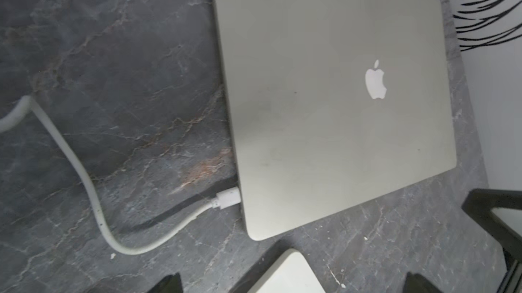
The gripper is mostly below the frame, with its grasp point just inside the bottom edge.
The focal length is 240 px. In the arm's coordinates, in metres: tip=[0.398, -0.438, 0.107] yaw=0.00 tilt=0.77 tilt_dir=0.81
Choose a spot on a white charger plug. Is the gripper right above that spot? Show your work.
White charger plug: pixel (227, 197)
Where the gripper would land: (217, 231)
Gap right in the picture ~ 0.004 m
Gap up in the picture ~ 0.023 m
Picture right, in the arm's axes = (cos(yaw), sin(yaw)) = (cos(0.00), sin(0.00)) = (1.000, 0.000)
Picture up, in the arm's axes = (-sin(yaw), cos(yaw)) = (0.000, 1.000)
Move = gap right * picture right + gap up * picture up = 0.004 * (1.000, 0.000) + 0.023 * (0.000, 1.000) = (0.004, 0.023) m
Goal = tip + move = (0.398, -0.438) + (0.004, 0.023) = (0.402, -0.415) m
Length of the move = sqrt(0.004**2 + 0.023**2) = 0.023 m
Lined up (within 0.02 m)? 0.023 >= 0.02, so no
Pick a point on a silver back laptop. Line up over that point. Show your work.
Silver back laptop: pixel (321, 86)
Where the gripper would land: (217, 231)
Gap right in the picture ~ 0.083 m
Gap up in the picture ~ 0.107 m
Picture right, in the arm's axes = (cos(yaw), sin(yaw)) = (cos(0.00), sin(0.00)) = (1.000, 0.000)
Picture up, in the arm's axes = (-sin(yaw), cos(yaw)) = (0.000, 1.000)
Move = gap right * picture right + gap up * picture up = 0.083 * (1.000, 0.000) + 0.107 * (0.000, 1.000) = (0.083, 0.107) m
Goal = tip + move = (0.398, -0.438) + (0.083, 0.107) = (0.481, -0.331) m
Length of the move = sqrt(0.083**2 + 0.107**2) = 0.135 m
Already lined up (within 0.02 m)? 0.135 >= 0.02, so no
